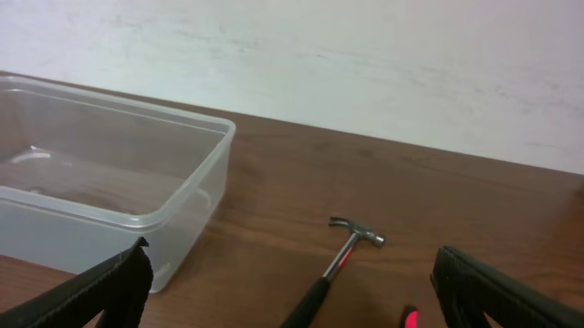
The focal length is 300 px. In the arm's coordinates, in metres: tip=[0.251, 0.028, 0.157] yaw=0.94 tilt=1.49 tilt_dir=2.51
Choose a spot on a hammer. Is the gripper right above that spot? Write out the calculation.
Hammer: pixel (361, 233)
Spot straight below the gripper: below the image
Gap right in the image ≈ 0.102 m
Gap up in the image ≈ 0.201 m
Image right, in the arm's axes = (cos(yaw), sin(yaw)) = (cos(0.94), sin(0.94)) = (0.590, 0.808)
Image up, in the arm's axes = (-sin(yaw), cos(yaw)) = (-0.808, 0.590)
Move = gap right · image right + gap up · image up = 0.102 · (0.590, 0.808) + 0.201 · (-0.808, 0.590) = (-0.102, 0.201) m
Goal = tip + move = (0.251, 0.028) + (-0.102, 0.201) = (0.149, 0.229) m
Length of the move = √((-0.102)² + 0.201²) = 0.225 m
Lined up (within 0.02 m)? 0.225 ≥ 0.02, so no
